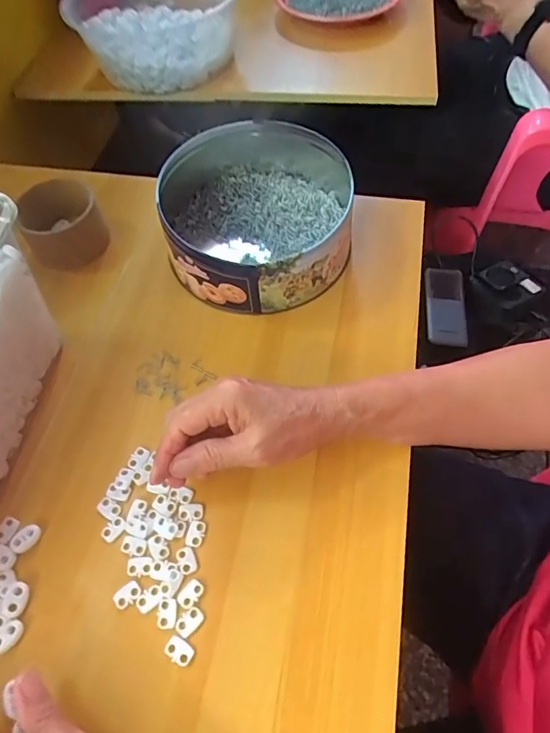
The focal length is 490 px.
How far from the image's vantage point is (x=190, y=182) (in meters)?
0.535

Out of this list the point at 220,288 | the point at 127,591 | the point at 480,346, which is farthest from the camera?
the point at 480,346

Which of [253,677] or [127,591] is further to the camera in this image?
[127,591]

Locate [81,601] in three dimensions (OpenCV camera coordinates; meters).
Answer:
(-0.136, 0.165, 0.340)

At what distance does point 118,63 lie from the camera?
25.18 inches

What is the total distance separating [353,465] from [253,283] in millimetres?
174

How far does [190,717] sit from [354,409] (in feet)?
0.731

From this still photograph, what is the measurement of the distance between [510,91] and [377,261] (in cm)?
52.6

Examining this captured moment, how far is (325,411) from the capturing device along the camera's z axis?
347mm

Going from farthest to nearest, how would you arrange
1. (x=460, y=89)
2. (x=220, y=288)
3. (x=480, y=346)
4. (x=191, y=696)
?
(x=460, y=89) → (x=480, y=346) → (x=220, y=288) → (x=191, y=696)

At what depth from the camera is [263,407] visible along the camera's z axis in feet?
1.112

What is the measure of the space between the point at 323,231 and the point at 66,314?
0.291 meters

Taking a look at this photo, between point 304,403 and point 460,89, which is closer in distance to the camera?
point 304,403

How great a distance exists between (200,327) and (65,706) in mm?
296

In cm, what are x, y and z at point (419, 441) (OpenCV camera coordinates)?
(11.2, 5.8, 37.7)

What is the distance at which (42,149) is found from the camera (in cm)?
108.1

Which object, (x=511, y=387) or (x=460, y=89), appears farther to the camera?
(x=460, y=89)

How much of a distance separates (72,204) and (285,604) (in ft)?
1.439

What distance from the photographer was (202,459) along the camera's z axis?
0.343 meters

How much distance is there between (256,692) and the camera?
0.306 meters

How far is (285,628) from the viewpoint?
0.323m

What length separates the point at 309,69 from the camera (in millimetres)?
783

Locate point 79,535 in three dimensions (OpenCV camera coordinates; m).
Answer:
(-0.146, 0.127, 0.364)
